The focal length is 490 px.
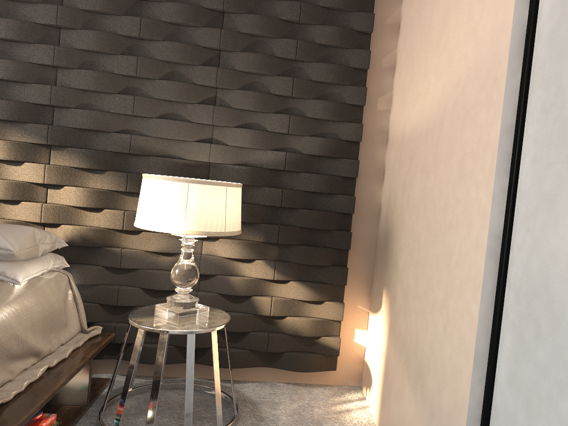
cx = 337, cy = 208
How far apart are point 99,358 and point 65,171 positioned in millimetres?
995

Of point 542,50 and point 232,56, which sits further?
point 232,56

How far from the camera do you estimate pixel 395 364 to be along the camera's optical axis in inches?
84.3

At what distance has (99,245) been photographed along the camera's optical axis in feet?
8.30

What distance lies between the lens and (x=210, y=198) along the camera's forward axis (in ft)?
6.65

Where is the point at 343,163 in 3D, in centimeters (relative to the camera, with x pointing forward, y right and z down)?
(268, 3, -25)

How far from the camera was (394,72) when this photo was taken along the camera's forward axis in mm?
2756

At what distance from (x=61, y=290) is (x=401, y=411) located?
1650mm

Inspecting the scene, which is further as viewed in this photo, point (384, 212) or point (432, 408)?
point (384, 212)

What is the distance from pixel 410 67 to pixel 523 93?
3.87ft

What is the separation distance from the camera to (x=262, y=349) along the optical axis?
266 centimetres

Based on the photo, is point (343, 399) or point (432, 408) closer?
point (432, 408)

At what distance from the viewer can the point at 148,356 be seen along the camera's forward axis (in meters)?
2.58

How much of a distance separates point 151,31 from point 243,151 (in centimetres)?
76

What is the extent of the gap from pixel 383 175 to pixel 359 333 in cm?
92

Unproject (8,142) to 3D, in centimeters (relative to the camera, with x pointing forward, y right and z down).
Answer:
(243, -164, -33)

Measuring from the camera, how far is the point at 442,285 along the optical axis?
1.64m

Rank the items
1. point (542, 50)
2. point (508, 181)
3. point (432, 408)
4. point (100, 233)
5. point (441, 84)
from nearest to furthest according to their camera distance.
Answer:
1. point (542, 50)
2. point (508, 181)
3. point (432, 408)
4. point (441, 84)
5. point (100, 233)

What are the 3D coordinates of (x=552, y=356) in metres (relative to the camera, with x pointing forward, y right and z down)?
(1.07, 0.47, 0.32)

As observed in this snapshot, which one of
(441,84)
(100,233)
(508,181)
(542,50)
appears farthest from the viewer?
(100,233)

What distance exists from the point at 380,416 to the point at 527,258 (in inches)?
56.0

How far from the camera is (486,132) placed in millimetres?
1407

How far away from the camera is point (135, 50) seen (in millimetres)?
2530
